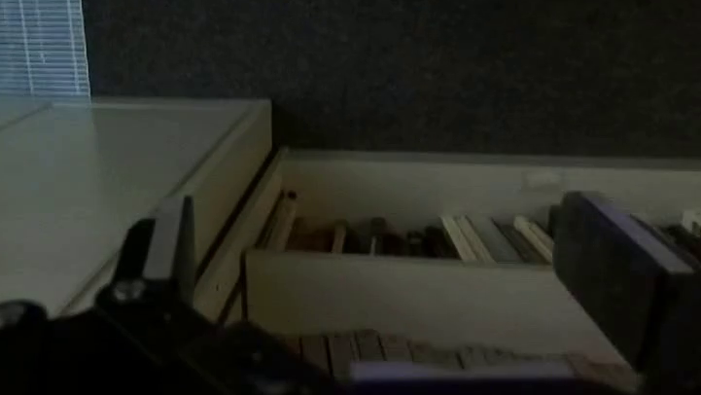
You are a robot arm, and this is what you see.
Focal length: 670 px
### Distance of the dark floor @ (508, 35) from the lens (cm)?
about 128.8 cm

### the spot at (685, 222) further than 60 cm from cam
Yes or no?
yes

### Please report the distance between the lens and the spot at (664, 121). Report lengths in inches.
about 52.3 in

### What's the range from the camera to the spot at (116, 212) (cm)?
about 77.8 cm

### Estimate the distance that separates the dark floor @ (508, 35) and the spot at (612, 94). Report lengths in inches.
about 8.6 in

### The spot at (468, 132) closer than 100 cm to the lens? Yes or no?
no

